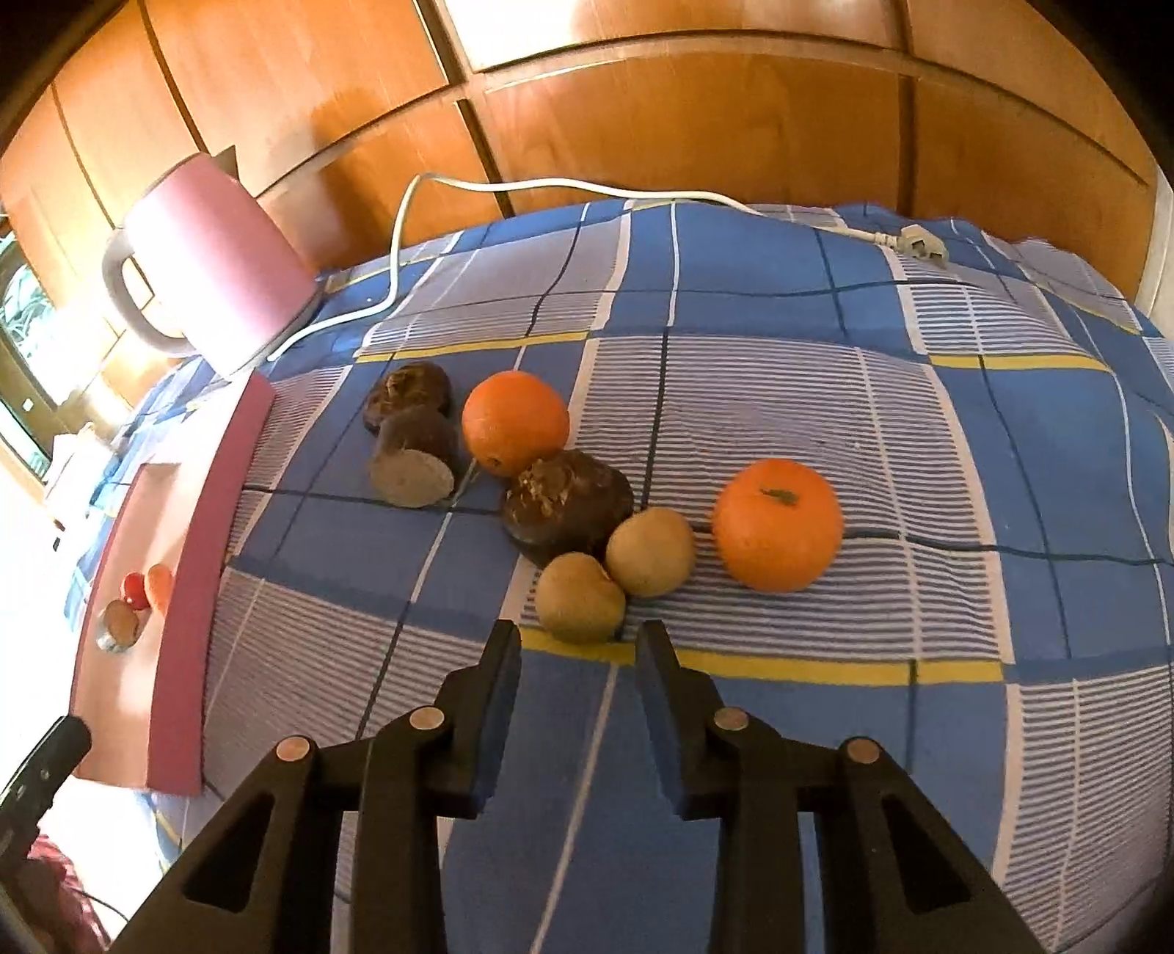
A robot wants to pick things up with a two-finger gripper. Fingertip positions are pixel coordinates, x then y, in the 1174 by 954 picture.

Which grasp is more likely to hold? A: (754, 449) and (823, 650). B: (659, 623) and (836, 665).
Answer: A

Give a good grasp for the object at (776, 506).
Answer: [[692, 550], [845, 530]]

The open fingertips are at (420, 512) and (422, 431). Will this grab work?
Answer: Yes

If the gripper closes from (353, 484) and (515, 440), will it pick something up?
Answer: No

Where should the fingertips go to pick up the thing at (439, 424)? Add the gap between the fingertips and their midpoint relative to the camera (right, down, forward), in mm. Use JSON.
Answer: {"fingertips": [[454, 412], [458, 509]], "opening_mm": 57, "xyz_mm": [-50, -24, 182]}

